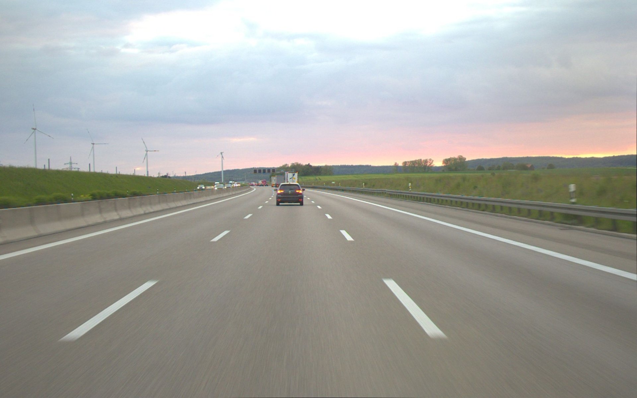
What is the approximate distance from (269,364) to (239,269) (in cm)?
944

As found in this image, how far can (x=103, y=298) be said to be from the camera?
14199mm

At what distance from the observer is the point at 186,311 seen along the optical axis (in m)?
13.1

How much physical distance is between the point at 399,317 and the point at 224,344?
2.56m

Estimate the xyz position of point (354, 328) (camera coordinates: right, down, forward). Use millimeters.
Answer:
(386, 1335, 11471)

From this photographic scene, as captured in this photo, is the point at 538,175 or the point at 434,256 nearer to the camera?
the point at 434,256

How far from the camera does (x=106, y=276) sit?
57.3 ft

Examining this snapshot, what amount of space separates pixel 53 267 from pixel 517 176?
157 feet

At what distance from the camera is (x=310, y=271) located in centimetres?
1835

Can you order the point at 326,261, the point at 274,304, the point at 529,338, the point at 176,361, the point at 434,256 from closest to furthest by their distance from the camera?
the point at 176,361, the point at 529,338, the point at 274,304, the point at 326,261, the point at 434,256

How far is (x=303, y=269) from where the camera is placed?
18.7 m

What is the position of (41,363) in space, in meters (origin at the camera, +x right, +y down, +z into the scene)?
(-2.25, 1.36, 9.28)

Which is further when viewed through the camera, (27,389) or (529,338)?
(529,338)

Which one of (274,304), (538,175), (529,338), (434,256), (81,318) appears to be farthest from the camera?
(538,175)

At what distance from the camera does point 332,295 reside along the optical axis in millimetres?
14562

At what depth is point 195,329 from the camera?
11411 mm

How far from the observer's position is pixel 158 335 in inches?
432

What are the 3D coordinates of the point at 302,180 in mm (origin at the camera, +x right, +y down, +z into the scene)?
(-854, -901, 69912)

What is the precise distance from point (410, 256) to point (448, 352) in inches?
480

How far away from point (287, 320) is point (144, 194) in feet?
125

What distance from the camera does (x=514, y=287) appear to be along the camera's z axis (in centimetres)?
1583

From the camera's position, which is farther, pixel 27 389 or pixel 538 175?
pixel 538 175

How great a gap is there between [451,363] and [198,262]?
1148 cm
